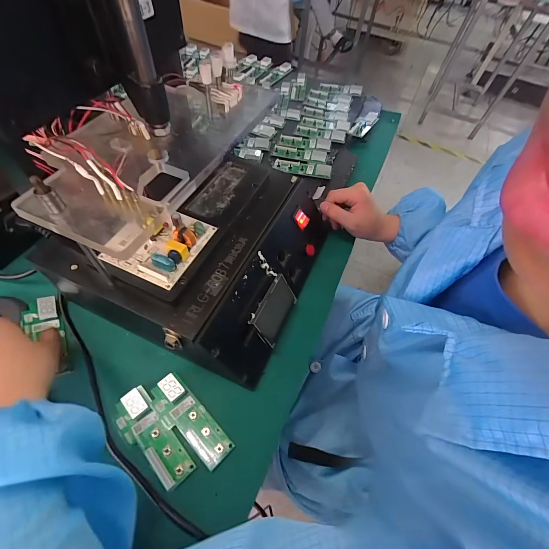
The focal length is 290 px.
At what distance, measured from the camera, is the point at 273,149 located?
532 mm

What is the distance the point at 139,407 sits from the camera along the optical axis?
29.1cm

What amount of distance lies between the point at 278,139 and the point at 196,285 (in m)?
0.384

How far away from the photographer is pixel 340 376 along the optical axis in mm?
501

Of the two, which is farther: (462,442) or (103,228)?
(103,228)

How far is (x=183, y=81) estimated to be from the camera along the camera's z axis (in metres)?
0.298

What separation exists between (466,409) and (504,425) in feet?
0.069

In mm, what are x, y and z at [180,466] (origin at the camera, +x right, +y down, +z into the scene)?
(-88, 180, 273)

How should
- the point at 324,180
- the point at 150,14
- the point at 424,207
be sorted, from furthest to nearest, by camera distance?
the point at 324,180, the point at 424,207, the point at 150,14

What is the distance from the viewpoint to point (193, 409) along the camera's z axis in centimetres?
30.1

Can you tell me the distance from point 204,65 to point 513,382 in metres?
0.306

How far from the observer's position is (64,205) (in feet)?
0.679

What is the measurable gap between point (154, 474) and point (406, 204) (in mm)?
464

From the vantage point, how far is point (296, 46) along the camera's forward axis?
2139 mm

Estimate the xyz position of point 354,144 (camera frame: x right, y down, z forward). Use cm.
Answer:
(15.7, -25.4, 56.6)

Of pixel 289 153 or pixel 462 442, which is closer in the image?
pixel 462 442

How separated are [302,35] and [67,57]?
8.192 ft

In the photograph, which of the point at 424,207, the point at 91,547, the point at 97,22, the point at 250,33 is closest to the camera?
the point at 91,547

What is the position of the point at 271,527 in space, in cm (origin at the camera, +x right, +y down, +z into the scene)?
(-0.2, 16.2, 18.6)

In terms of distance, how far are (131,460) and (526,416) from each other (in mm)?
305

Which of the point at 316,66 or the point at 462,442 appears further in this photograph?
the point at 316,66

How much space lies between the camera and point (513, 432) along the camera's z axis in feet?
0.418

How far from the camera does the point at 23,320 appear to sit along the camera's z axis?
13.15 inches
